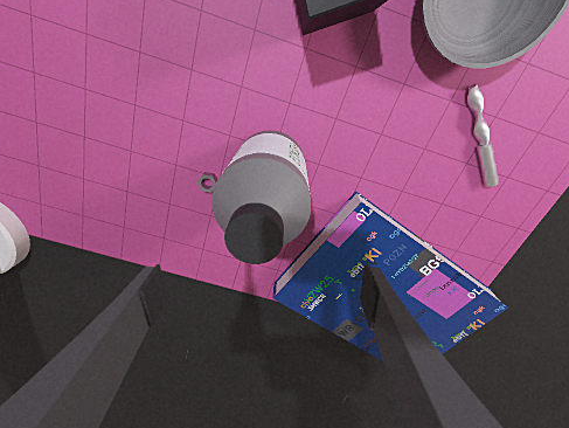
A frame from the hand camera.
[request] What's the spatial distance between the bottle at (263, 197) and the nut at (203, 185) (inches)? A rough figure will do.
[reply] Around 5 inches
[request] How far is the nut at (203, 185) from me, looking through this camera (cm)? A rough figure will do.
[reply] Around 27 centimeters
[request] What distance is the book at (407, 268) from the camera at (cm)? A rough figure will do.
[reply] Around 28 centimeters
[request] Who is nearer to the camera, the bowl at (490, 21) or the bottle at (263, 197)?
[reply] The bottle
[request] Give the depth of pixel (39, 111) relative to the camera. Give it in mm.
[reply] Around 250 millimeters
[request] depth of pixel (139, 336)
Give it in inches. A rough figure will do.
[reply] Around 4 inches
